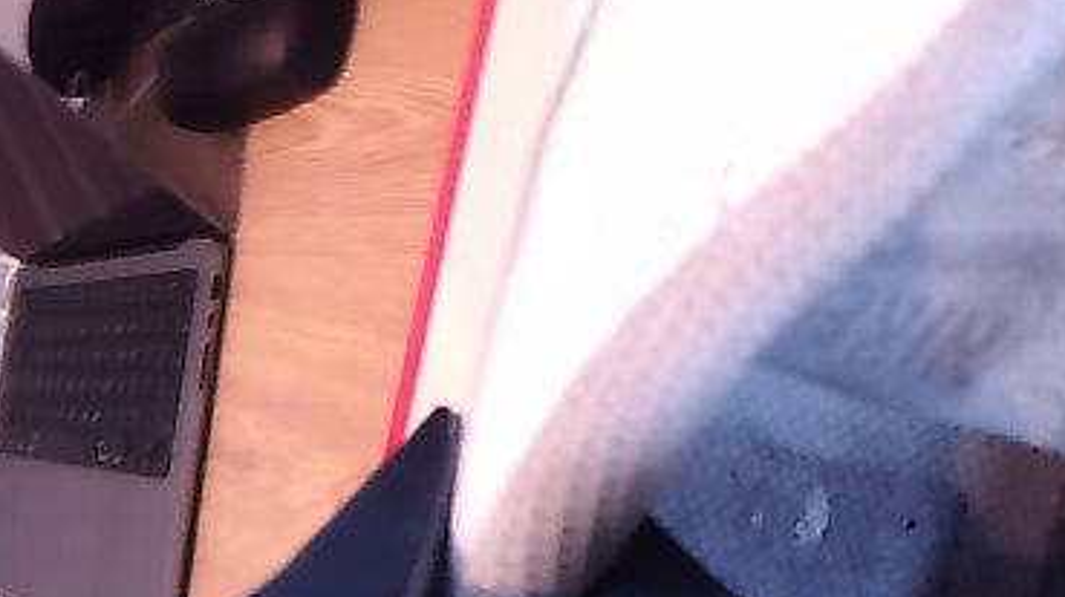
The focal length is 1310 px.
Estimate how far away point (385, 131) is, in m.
0.639
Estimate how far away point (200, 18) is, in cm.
72.9
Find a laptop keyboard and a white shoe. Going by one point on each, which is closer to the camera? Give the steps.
Laptop keyboard: at (93, 367), depth ≈ 82.6 cm
White shoe: at (685, 180), depth ≈ 8.9 cm
Depths: 8.9 < 82.6
Closer to the camera: white shoe
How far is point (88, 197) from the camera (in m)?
0.763
